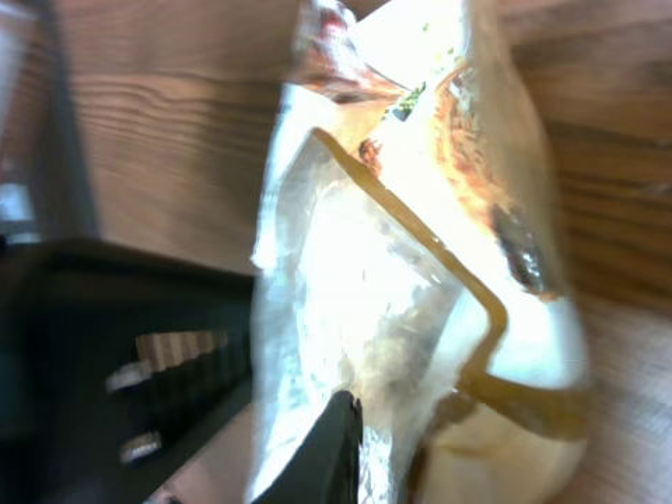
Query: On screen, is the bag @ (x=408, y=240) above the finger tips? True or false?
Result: true
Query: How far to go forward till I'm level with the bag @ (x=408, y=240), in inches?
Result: 1.5
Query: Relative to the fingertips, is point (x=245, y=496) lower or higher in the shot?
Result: lower
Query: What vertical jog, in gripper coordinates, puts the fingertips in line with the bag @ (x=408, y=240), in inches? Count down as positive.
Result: -0.9
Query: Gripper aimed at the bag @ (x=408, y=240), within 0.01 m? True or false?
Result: false
